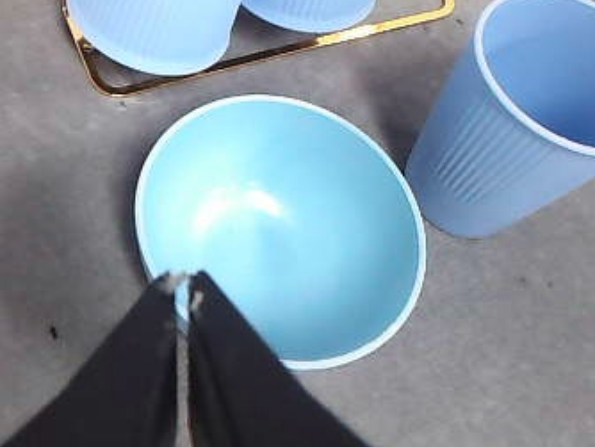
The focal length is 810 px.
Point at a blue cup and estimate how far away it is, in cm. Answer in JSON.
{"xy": [554, 95], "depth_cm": 38.2}
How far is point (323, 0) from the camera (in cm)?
39.3
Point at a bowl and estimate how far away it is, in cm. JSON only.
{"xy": [266, 193], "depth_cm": 37.8}
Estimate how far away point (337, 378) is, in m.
0.353
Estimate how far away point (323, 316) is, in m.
0.342
